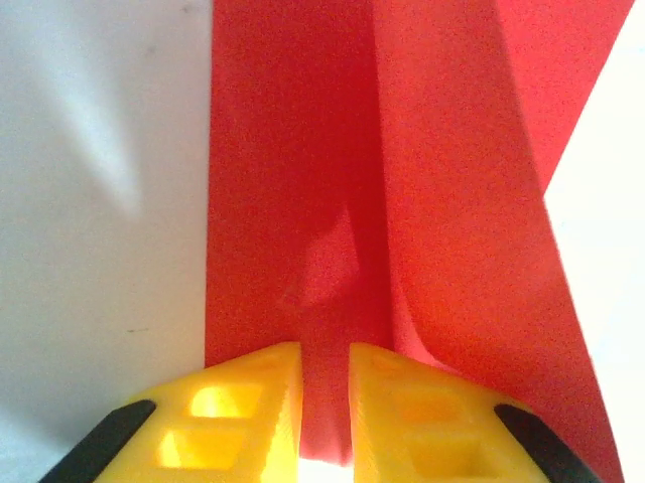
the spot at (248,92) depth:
61 millimetres.
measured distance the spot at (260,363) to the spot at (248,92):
51 millimetres.
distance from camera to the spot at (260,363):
78 millimetres.
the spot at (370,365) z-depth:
76 millimetres.
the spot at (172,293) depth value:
65 millimetres.
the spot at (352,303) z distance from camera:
87 millimetres.
